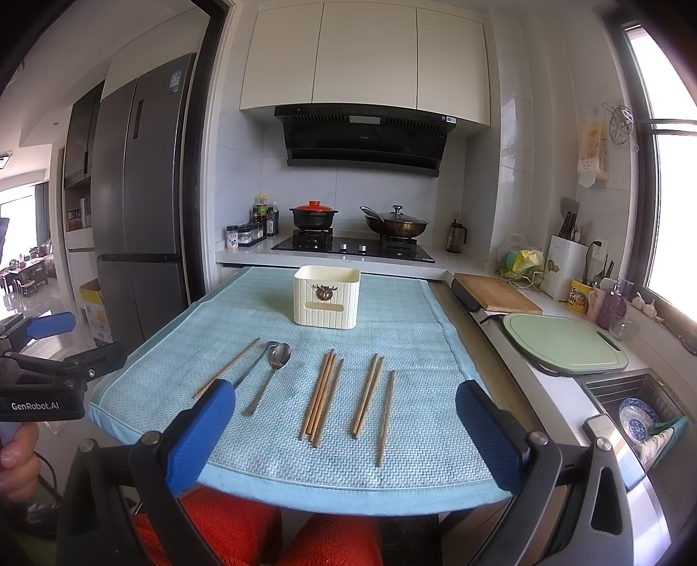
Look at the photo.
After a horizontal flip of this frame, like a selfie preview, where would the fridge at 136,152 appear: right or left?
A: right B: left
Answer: A
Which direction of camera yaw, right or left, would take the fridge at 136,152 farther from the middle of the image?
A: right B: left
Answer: A
